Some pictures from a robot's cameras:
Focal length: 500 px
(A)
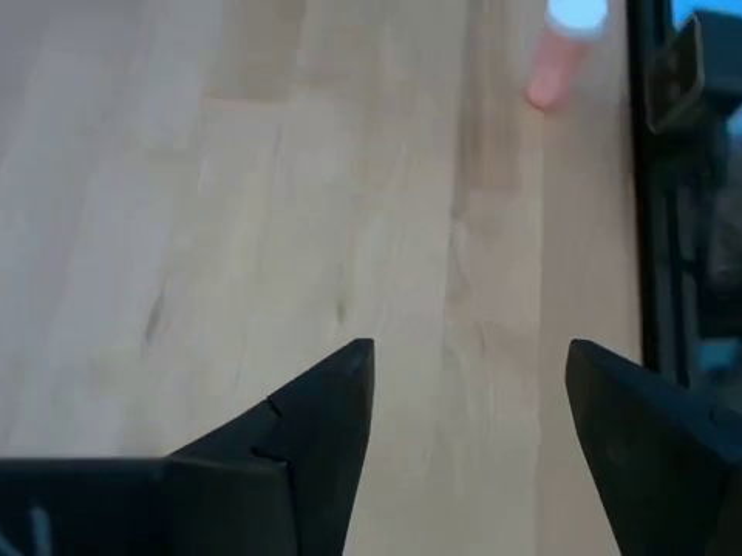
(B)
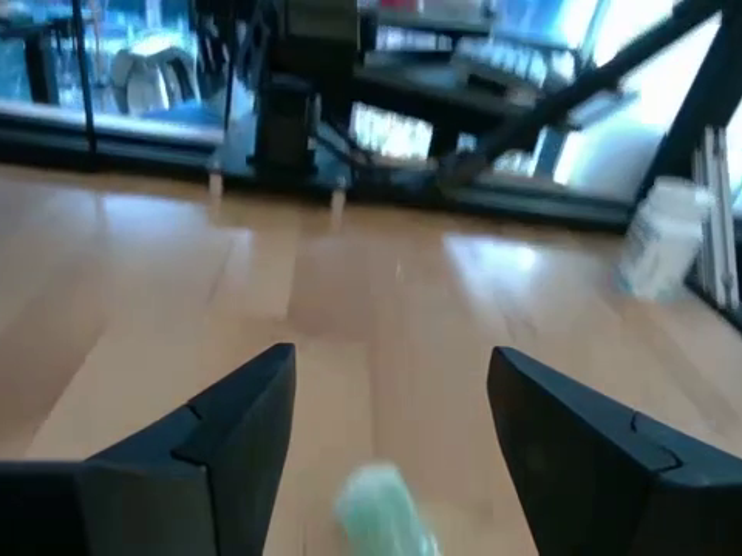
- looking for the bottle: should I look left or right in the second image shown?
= right
